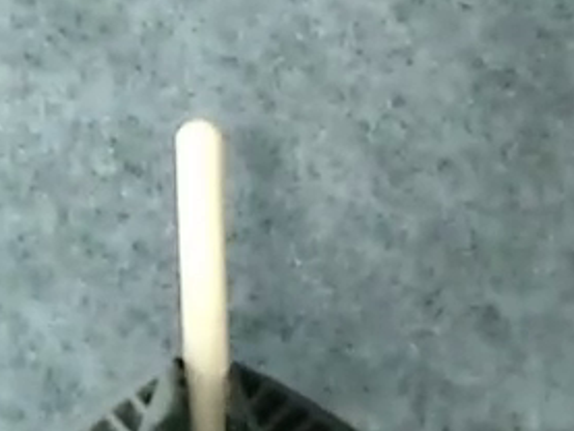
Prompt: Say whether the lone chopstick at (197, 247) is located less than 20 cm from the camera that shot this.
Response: yes

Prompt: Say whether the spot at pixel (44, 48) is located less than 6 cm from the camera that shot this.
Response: no

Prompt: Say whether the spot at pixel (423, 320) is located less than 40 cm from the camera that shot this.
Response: yes

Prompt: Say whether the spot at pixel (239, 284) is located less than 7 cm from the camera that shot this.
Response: no

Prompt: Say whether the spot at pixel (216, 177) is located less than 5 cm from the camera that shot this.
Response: no

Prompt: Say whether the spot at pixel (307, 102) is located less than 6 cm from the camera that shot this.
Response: no

